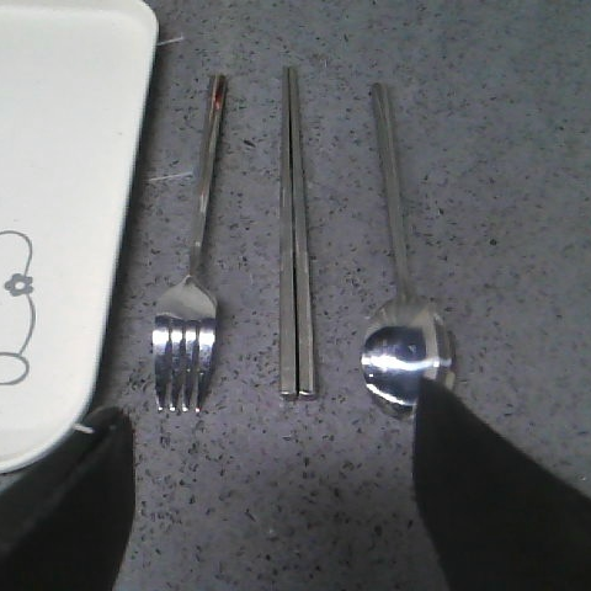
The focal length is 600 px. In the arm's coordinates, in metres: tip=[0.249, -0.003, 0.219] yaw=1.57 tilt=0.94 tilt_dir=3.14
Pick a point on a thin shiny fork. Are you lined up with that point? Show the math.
Thin shiny fork: at (184, 335)
Going straight down, the gripper lands at: (281, 550)
Offset right in the picture ≈ -0.037 m
Offset up in the picture ≈ 0.076 m
Picture right, in the arm's axes = (cos(yaw), sin(yaw)) = (cos(1.57), sin(1.57)) = (0.001, 1.000)
Picture up, in the arm's axes = (-sin(yaw), cos(yaw)) = (-1.000, 0.001)
Move = offset right · picture right + offset up · picture up = -0.037 · (0.001, 1.000) + 0.076 · (-1.000, 0.001) = (-0.076, -0.037) m
Target = tip + move = (0.249, -0.003) + (-0.076, -0.037) = (0.173, -0.040) m
Length of the move = √((-0.076)² + (-0.037)²) = 0.085 m
Lined up (within 0.02 m)? 0.085 ≥ 0.02, so no
